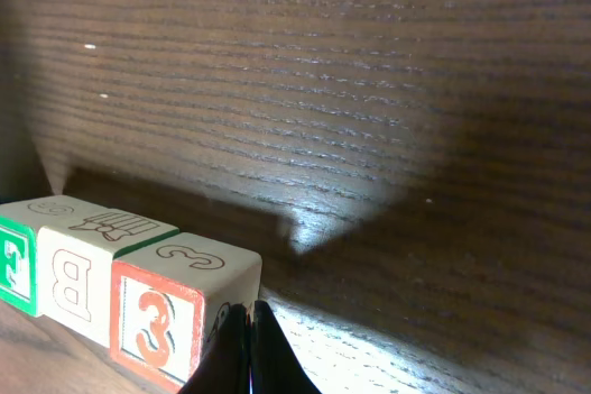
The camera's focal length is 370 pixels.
**Question:** From the wrist camera view, how far is the pale block near (191, 275) from the fingertips? Roughly is fine.
**Answer:** 2 cm

**Question:** How far up or down in the gripper frame must the TCP shift to be aligned with the green-faced cube near (14, 220)?
a) 2 cm up
b) 2 cm down
**Answer:** a)

**Question:** What's the lateral misalignment of the green-faced cube near (14, 220) relative to the jaws?
a) 7 cm left
b) 7 cm right
**Answer:** a)

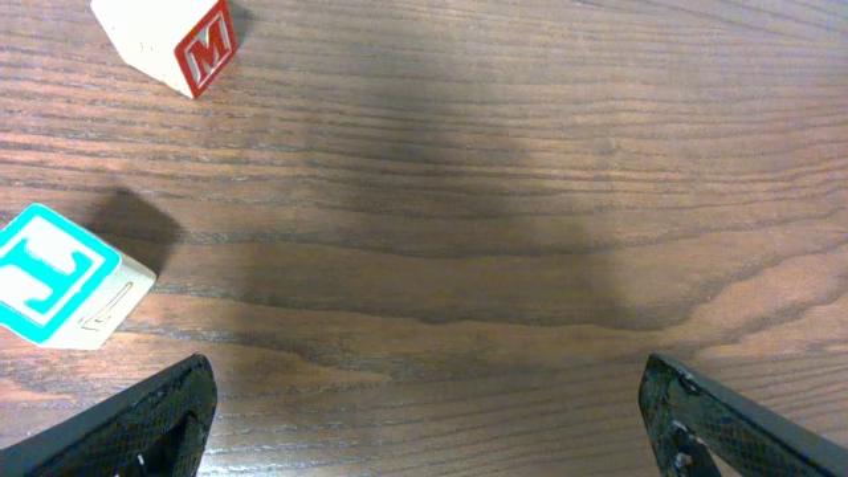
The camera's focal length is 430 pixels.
**Question:** From the wrist camera view, how far is the pale block near (74, 285) from the fingertips?
a) 10 cm
b) 5 cm
c) 35 cm
d) 19 cm
**Answer:** a)

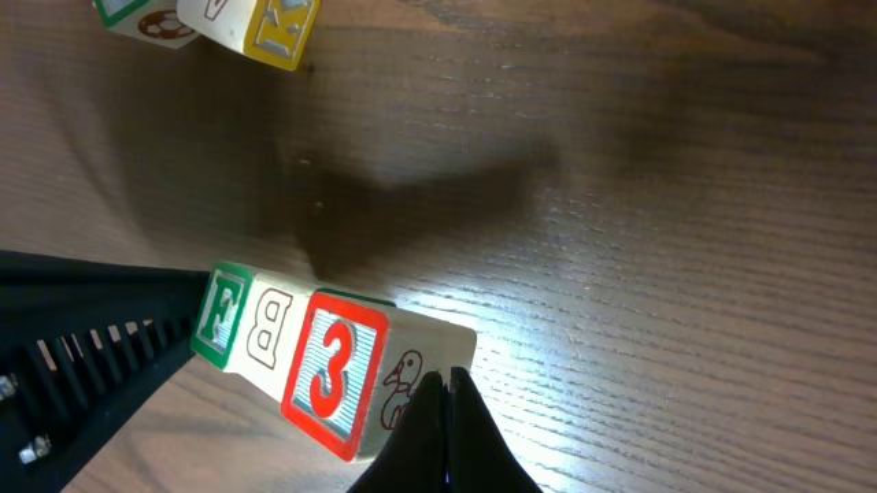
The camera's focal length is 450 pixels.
**Question:** From the wrist camera view, how far is the green-faced cube near (144, 19) from the fingertips?
a) 10 cm
b) 29 cm
c) 17 cm
**Answer:** c)

